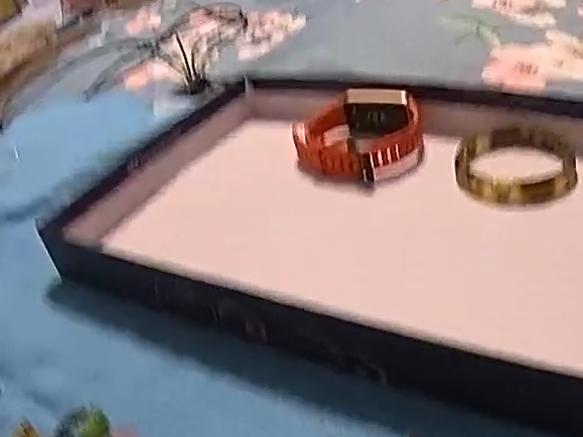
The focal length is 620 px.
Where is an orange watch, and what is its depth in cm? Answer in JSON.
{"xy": [382, 150], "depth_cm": 31.3}
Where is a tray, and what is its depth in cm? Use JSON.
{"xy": [550, 314], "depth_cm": 23.1}
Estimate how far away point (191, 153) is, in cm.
37.0
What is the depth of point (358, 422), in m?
0.208
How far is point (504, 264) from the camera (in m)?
0.256
